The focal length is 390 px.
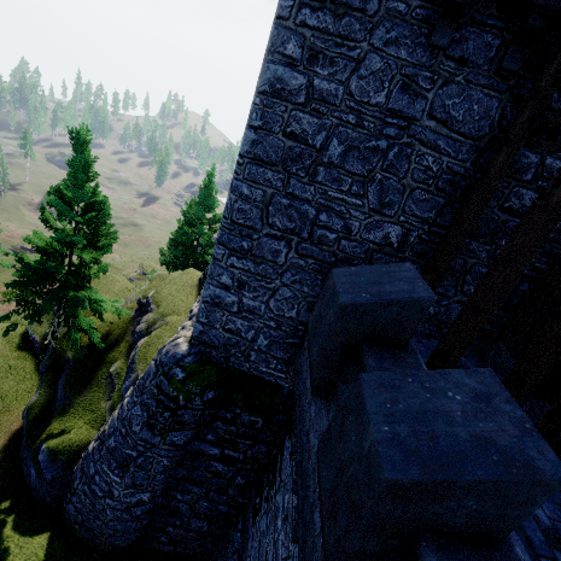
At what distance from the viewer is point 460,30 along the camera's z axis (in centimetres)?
751

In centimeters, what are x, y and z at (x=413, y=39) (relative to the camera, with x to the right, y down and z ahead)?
(232, -424, 761)

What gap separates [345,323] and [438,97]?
4941 millimetres

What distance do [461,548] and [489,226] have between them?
23.0 feet

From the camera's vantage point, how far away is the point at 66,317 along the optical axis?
1498 centimetres

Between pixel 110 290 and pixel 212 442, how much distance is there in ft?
51.8

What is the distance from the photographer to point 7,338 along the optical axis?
66.6 feet

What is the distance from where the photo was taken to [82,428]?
1358 cm

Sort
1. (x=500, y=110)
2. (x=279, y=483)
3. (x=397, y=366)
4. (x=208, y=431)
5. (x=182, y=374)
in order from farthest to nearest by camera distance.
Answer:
(x=208, y=431) → (x=182, y=374) → (x=279, y=483) → (x=500, y=110) → (x=397, y=366)

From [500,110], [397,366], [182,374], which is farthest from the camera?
[182,374]

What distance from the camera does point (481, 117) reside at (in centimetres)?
795

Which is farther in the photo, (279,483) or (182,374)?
(182,374)

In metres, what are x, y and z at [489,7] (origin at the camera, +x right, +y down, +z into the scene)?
(3.47, -4.53, 7.36)

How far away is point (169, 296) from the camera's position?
60.5 feet

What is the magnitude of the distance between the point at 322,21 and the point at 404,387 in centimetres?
686

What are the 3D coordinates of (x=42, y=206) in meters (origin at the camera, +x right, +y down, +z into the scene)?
(-9.05, -2.76, 14.29)

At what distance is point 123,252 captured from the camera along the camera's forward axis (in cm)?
7403

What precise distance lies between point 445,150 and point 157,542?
47.5 ft

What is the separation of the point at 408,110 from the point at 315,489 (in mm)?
7050

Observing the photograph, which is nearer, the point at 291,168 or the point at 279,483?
the point at 291,168

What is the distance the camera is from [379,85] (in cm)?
790

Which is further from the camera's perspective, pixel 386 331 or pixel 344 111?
pixel 344 111

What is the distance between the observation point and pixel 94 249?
15104 mm
